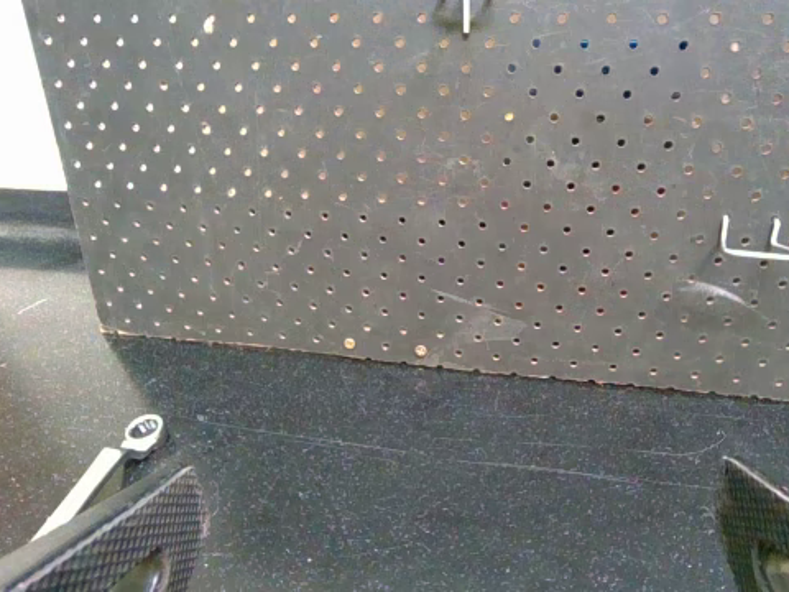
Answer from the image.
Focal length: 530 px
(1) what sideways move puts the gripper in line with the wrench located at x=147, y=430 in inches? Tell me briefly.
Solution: 7.8 inches left.
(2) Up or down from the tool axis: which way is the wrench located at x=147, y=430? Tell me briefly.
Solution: Move the gripper down.
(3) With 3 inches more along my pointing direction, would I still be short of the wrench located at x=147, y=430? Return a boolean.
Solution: true
